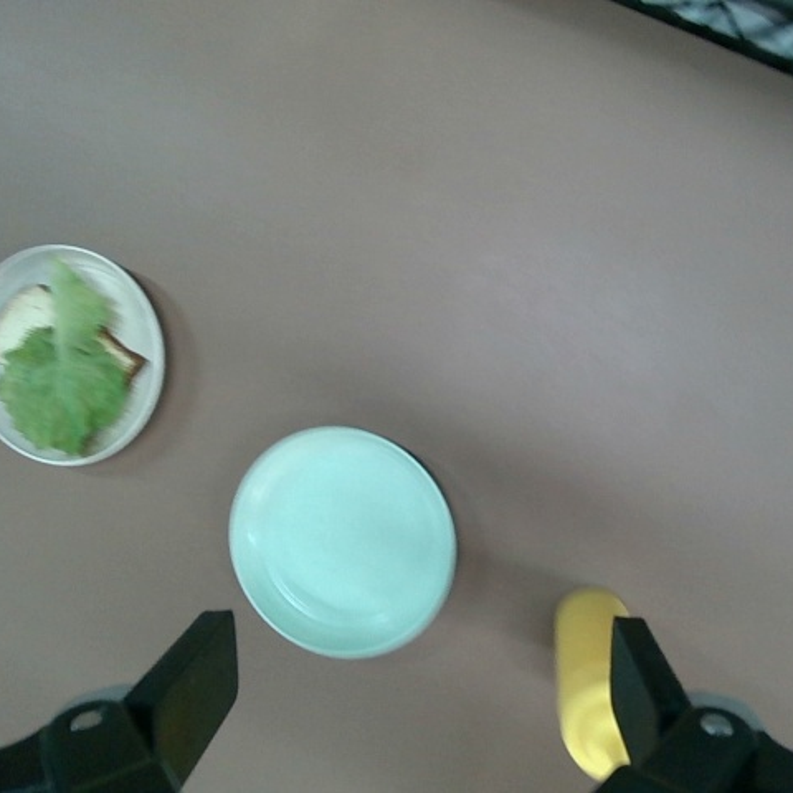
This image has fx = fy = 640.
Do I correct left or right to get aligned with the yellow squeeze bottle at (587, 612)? right
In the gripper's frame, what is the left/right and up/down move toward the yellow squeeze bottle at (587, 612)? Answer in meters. right: 0.104 m, then down: 0.143 m
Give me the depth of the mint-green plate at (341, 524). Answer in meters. 0.562 m
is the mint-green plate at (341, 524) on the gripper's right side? no
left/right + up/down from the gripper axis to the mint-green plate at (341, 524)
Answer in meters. left: 0.100 m, then down: 0.096 m
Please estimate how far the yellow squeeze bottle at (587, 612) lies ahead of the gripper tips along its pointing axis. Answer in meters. 0.317 m
